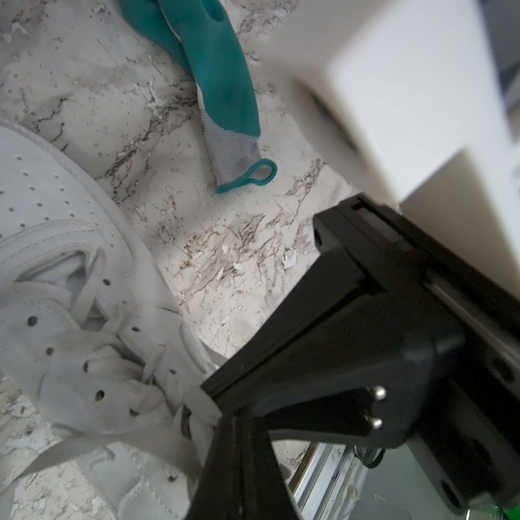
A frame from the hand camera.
1. Give me the side offset to the teal glove located at x=189, y=26, measured from the fingertips.
[a] 36 millimeters to the right
[b] 36 millimeters to the left
b
2. How far is it, along the gripper's heading, from the fingertips to the teal glove located at x=189, y=26?
[a] 207 millimeters
[b] 104 millimeters
a
3. Identify whether the end effector should move up or down in the wrist image to point at the teal glove located at x=189, y=26.
[a] down
[b] up
b
